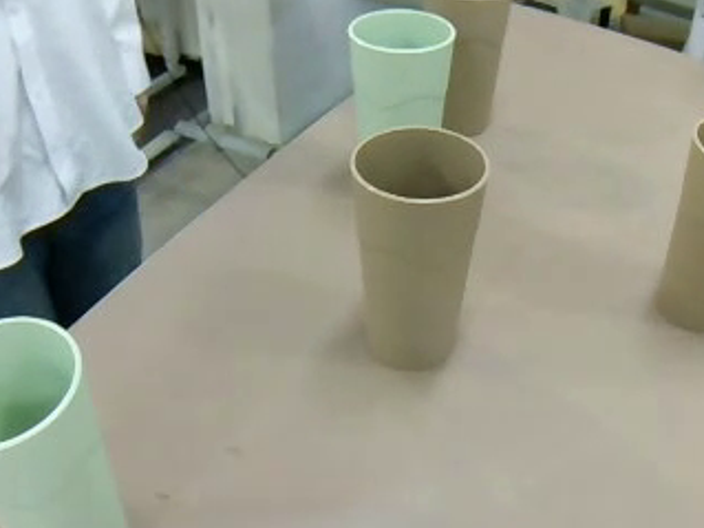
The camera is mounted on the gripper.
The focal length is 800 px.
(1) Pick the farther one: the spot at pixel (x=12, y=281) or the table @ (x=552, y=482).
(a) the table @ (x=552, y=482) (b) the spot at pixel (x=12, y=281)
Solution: b
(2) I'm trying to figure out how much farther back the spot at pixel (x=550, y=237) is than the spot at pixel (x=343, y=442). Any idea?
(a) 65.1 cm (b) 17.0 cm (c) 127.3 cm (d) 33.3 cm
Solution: b
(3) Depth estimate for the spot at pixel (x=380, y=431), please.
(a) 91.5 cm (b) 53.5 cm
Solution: b
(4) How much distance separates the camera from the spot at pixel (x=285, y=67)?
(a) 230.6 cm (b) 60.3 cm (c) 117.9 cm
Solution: a
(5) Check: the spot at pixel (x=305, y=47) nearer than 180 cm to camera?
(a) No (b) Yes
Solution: a
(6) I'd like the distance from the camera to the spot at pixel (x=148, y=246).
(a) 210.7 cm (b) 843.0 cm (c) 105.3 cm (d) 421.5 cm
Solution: a
